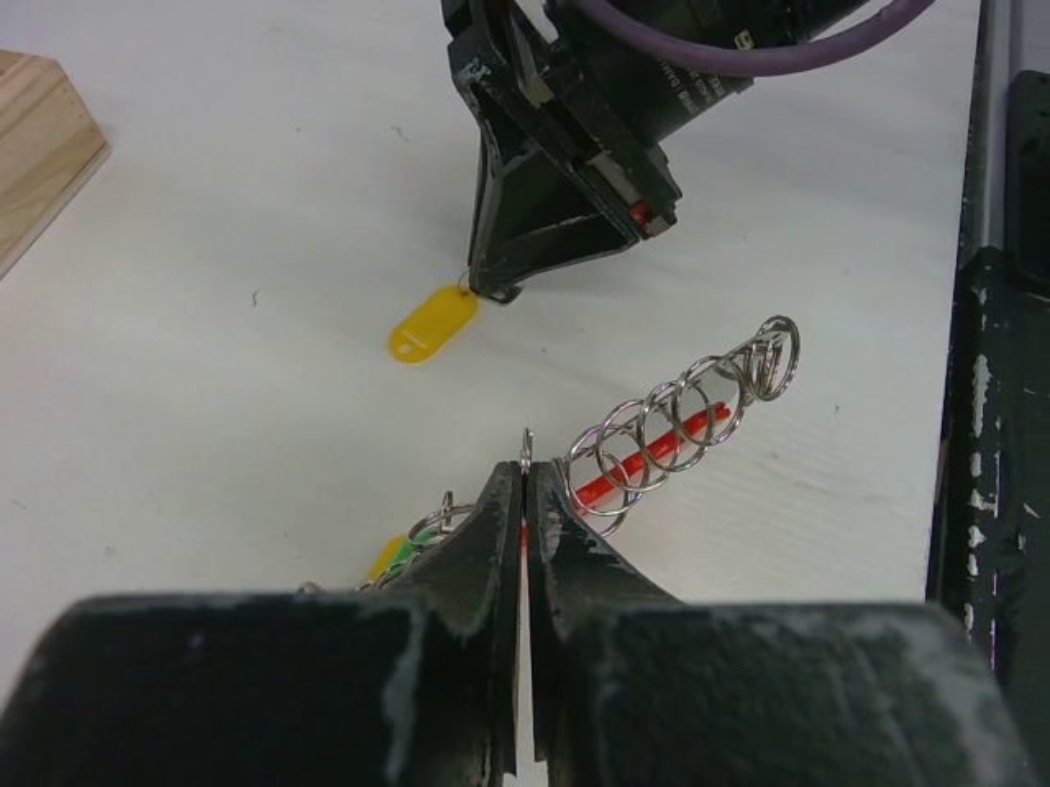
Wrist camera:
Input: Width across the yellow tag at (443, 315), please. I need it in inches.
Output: 0.8 inches
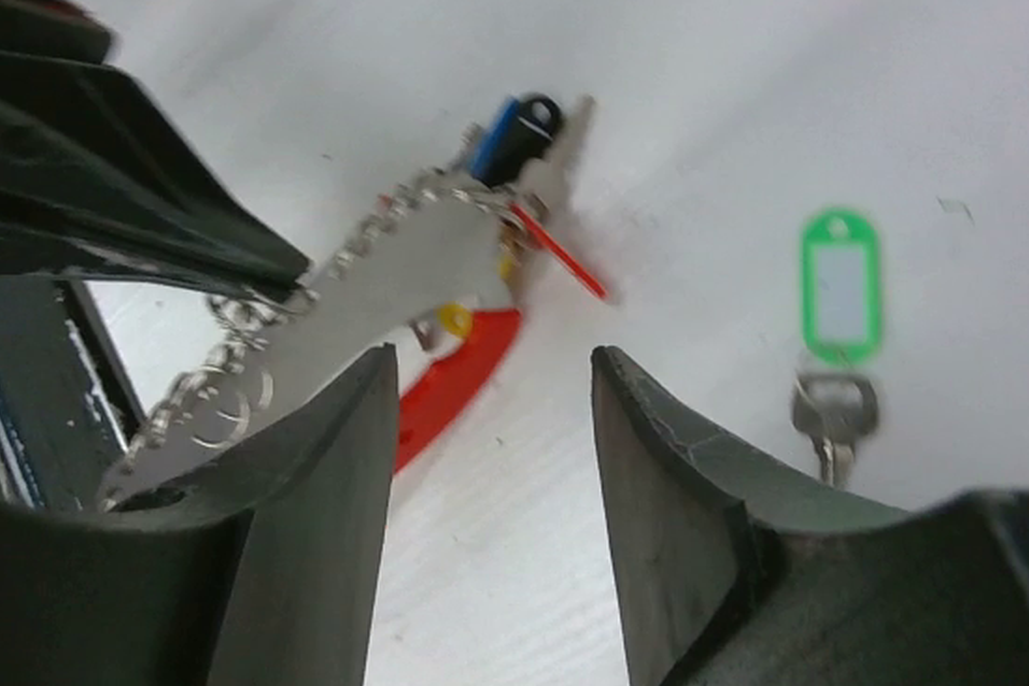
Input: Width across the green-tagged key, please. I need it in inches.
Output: 0.9 inches
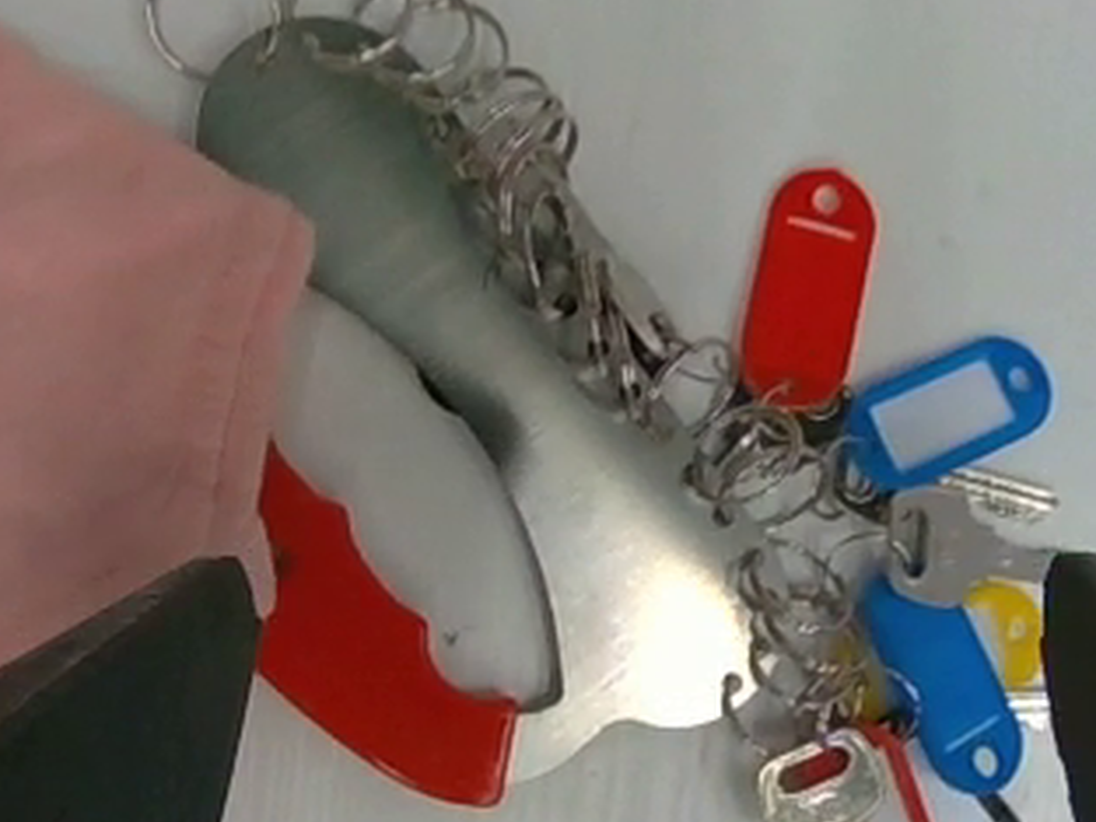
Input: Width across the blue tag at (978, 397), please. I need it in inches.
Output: 0.9 inches
